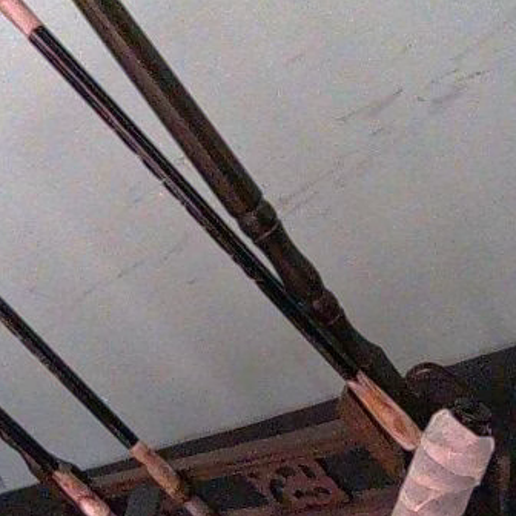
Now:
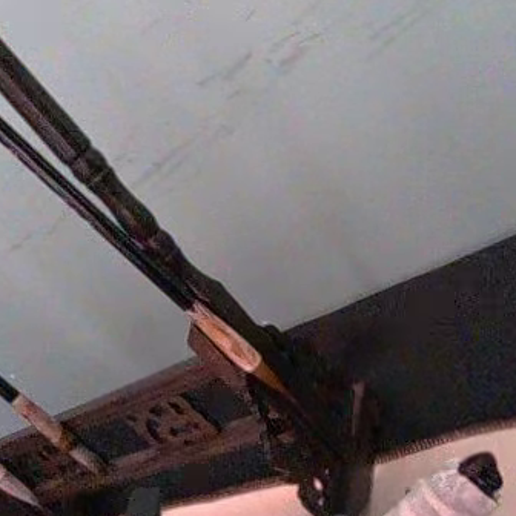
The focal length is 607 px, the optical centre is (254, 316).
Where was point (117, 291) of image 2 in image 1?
[224, 324]
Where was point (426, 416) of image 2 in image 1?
out of view
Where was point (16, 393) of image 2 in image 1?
[134, 439]
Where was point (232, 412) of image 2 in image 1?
[369, 482]
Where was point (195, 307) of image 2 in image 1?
[359, 378]
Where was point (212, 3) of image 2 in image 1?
[366, 37]
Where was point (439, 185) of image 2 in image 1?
out of view
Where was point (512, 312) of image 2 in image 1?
out of view
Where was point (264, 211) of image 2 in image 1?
[394, 254]
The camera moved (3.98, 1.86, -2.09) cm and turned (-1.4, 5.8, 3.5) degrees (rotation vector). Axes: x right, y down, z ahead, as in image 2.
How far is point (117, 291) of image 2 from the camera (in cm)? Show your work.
In image 1: (224, 324)
Lens distortion: small
Without the rotation = (224, 324) rotated by (1.4, -5.8, -3.5) degrees = (162, 313)
Parallax in x = 162 - 117 = 45 px
Pixels from centre = 162 - 254 = -92 px
Depth = (focal length * move right - pixels from centre * move ahead) / parallax = (607 * 3.98 - (-92) * (-2.09)) / 45 = (2415.86 - 192.28) / 45 = 2223.58 / 45 = 49.4 cm
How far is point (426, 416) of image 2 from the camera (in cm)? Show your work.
In image 1: out of view, so can't triangulate
Depth ≈ 31.4 cm
